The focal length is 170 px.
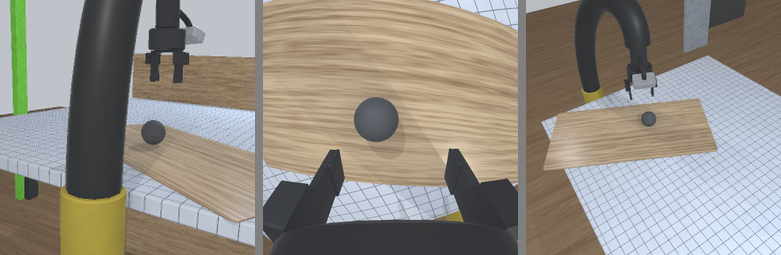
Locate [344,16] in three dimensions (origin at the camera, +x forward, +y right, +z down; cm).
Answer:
(19.3, -6.2, -14.6)

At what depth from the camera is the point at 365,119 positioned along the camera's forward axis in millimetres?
193

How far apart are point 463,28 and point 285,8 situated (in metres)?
0.258

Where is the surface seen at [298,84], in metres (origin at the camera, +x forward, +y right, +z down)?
(0.227, -0.135, -0.062)

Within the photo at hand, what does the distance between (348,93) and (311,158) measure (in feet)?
0.430

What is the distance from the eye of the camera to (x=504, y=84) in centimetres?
22.9

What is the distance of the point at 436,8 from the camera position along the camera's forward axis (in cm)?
19.0

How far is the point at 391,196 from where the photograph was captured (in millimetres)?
311

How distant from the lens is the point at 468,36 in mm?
204

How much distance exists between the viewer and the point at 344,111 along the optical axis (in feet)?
0.801

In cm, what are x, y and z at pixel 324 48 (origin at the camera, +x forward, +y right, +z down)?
(20.9, -9.0, -10.7)

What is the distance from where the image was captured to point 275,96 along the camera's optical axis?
23.2 centimetres

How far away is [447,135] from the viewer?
0.262 metres

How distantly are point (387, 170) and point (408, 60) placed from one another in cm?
17.5

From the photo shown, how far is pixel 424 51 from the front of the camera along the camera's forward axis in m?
0.214
